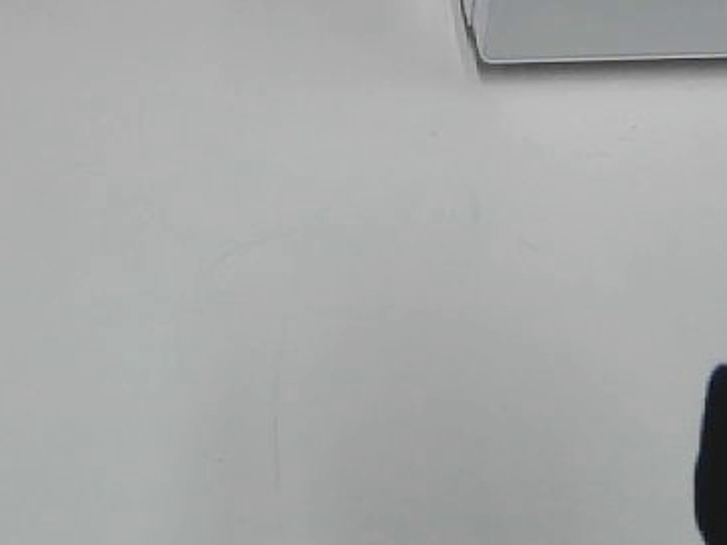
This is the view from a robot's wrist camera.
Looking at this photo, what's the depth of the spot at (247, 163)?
Looks like 19.1 inches.
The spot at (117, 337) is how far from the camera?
I'd say 16.7 inches.
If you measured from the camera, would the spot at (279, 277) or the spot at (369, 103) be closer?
The spot at (279, 277) is nearer the lens.
